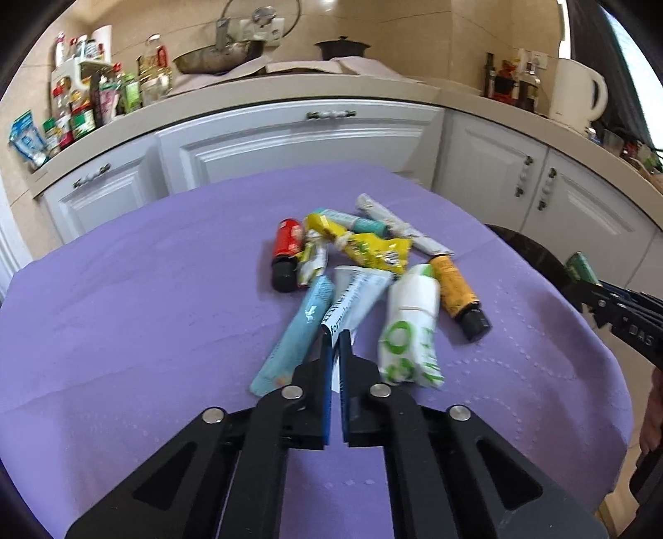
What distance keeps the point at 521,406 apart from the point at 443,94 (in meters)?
0.823

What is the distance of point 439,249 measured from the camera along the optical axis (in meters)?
0.216

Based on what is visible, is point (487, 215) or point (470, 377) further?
point (487, 215)

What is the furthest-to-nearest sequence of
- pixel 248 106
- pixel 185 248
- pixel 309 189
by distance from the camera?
pixel 248 106 → pixel 309 189 → pixel 185 248

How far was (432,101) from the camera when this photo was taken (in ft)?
1.955

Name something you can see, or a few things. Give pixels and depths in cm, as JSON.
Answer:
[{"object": "purple-covered table", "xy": [124, 310], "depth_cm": 16.6}, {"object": "orange bottle", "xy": [455, 294], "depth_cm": 16.3}, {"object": "red bottle", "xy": [286, 244], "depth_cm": 19.7}, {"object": "light blue sachet", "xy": [298, 331], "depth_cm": 14.6}, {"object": "white-and-green pouch", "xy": [410, 331], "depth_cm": 13.3}, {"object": "yellow wrapper", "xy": [372, 248], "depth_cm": 20.0}]

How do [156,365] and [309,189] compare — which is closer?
[156,365]

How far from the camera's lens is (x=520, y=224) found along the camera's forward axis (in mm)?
550

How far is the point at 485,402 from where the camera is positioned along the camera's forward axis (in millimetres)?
121

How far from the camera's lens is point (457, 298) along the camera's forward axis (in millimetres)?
161

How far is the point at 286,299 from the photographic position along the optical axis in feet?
0.597

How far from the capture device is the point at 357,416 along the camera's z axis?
70 millimetres

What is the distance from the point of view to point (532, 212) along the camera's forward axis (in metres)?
0.499

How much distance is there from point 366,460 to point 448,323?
10.8 cm

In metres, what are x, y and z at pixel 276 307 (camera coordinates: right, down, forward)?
(-0.041, 0.021, 0.177)

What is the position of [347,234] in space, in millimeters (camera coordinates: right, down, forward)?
(10, -36, 202)

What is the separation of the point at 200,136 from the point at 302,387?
538 millimetres

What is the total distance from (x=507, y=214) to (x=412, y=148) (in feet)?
1.104
